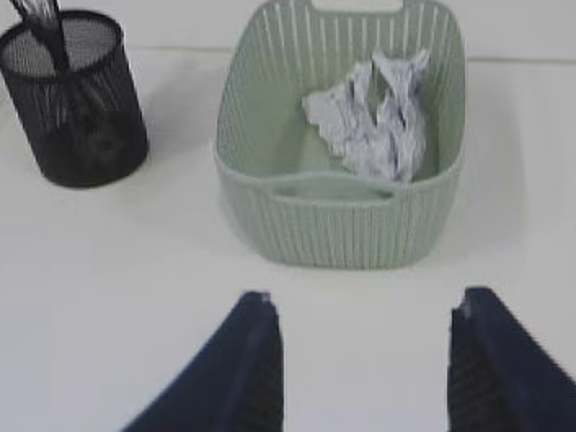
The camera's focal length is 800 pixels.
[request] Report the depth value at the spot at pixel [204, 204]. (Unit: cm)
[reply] 56.7 centimetres.
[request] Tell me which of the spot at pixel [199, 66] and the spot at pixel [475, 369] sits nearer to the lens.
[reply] The spot at pixel [475, 369].
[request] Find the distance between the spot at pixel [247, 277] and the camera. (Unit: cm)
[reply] 51.9 centimetres.
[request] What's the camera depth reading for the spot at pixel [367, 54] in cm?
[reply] 61.1 centimetres.
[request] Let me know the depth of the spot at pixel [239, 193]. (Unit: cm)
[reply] 46.5 centimetres.
